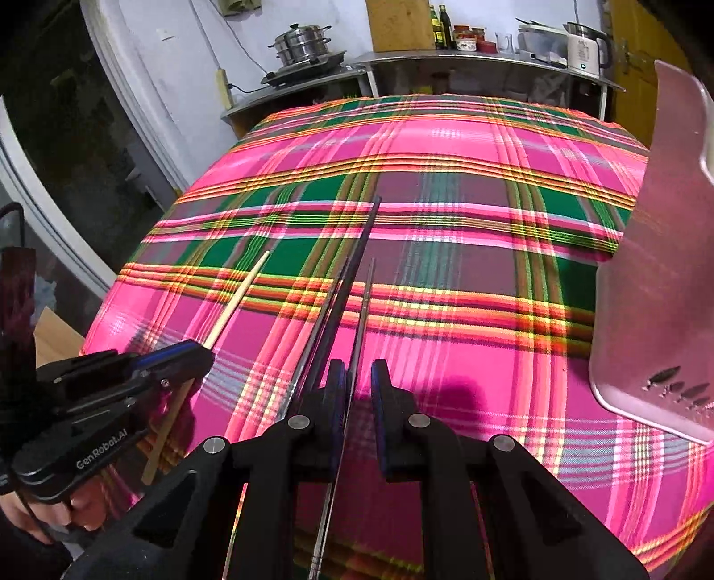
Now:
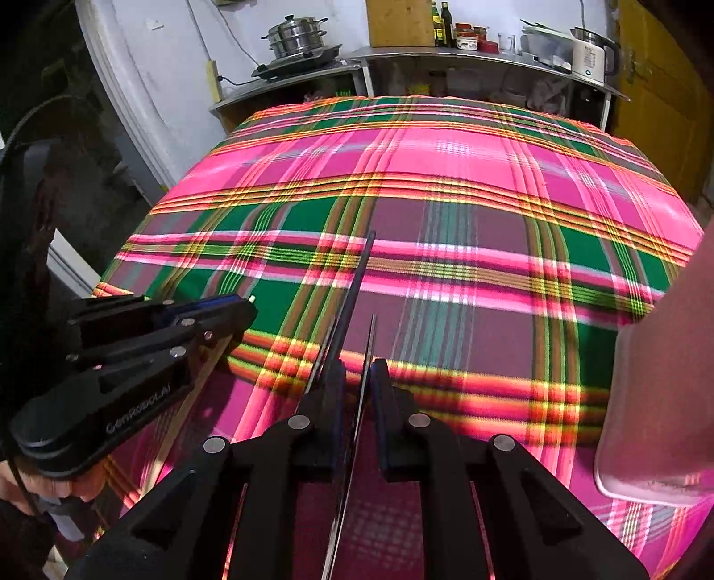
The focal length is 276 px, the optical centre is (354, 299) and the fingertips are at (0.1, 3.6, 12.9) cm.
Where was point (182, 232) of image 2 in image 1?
[209, 213]
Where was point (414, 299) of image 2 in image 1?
[412, 241]
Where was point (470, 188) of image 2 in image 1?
[458, 161]
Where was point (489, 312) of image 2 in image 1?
[475, 248]
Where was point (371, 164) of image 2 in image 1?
[374, 149]
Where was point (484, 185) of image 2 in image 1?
[471, 159]
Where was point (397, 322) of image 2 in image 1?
[398, 258]
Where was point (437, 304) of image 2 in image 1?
[430, 244]
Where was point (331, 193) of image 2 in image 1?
[341, 172]
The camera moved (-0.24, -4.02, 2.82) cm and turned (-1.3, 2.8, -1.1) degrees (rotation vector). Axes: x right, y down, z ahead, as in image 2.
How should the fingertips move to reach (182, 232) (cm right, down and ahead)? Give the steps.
Match in image 1: (209, 213)
Lens distortion: too large to triangulate
Depth by eye ≈ 23.8 cm
Right of the camera ≈ -17.7 cm
Down from the camera ≈ -6.9 cm
Offset = (right, down, depth) - fingertips = (-17.7, -6.9, 23.8) - (0.1, 3.6, 12.9) = (-17.8, -10.5, 10.9) cm
Would the fingertips close on that exact spot? no
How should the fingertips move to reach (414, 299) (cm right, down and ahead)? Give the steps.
Match in image 1: (412, 241)
Lens distortion: small
Without the rotation = (412, 241) rotated by (1.3, -2.8, 1.1) degrees = (399, 236)
Disparity in y = 236 - 299 = -63 px
Pixels from centre = 236 - 299 = -63 px
Depth = (focal length * move down - pixels from centre * move ahead) / disparity = (276 * (-4.02) - (-63) * 2.82) / (-63) = (-1109.52 - (-177.66)) / (-63) = -931.86 / (-63) = 14.8 cm
Right of the camera = (x - centre x) * depth / focal length = (414 - 354) * 14.8 / 276 = 3.2 cm
Down from the camera = (y - centre y) * depth / focal length = (299 - 299) * 14.8 / 276 = 0.0 cm
Offset = (right, down, depth) - fingertips = (3.2, 0.0, 14.8) - (0.1, 3.6, 12.9) = (3.1, -3.6, 1.9) cm
Would the fingertips close on that exact spot? no
